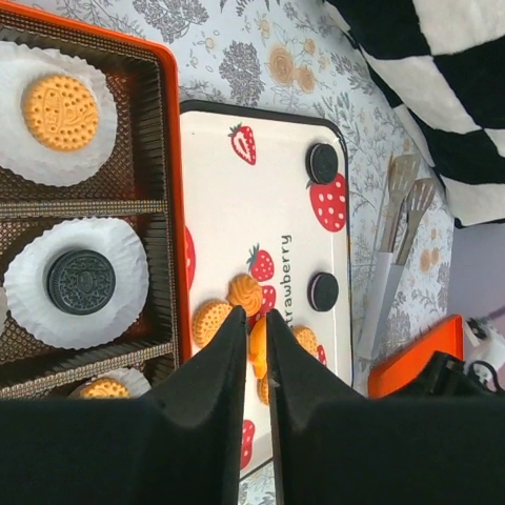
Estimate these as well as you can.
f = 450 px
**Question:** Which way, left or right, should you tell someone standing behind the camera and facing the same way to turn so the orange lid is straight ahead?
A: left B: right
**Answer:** B

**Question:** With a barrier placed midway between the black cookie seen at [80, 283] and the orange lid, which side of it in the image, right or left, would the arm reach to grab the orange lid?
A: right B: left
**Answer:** A

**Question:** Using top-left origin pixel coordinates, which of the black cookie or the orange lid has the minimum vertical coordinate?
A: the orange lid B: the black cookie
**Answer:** B

